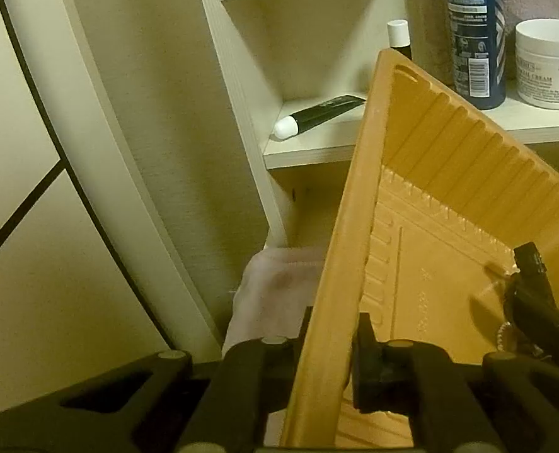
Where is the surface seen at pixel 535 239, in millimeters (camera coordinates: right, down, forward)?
(190, 11, 314)

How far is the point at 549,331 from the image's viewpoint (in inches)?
8.29

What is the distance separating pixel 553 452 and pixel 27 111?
448 millimetres

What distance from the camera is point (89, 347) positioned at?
1.488 ft

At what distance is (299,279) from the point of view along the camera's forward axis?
1.222 ft

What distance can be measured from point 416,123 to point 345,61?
0.141m

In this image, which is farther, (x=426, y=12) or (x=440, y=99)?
(x=426, y=12)

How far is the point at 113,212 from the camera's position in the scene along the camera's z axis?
1.583 feet

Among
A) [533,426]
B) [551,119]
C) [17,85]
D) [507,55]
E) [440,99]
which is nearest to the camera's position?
[533,426]

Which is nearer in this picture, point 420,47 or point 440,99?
point 440,99

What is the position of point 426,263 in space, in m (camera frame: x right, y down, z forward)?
(0.082, 0.022, 0.256)

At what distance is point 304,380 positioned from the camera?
9.7 cm

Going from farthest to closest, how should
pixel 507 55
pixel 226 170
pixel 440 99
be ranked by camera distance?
pixel 226 170 > pixel 507 55 > pixel 440 99

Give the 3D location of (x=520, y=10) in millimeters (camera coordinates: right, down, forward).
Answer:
(188, -174, 311)

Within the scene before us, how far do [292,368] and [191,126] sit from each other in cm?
39.1

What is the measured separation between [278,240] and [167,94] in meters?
0.179

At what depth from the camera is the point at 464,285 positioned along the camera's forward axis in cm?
26.2

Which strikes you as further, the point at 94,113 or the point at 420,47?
the point at 94,113

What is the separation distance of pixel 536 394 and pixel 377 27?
13.91 inches

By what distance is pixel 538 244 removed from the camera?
0.314 metres

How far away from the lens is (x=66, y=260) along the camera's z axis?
17.05 inches

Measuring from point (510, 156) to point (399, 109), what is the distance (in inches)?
3.30

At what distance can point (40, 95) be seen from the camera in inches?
15.60
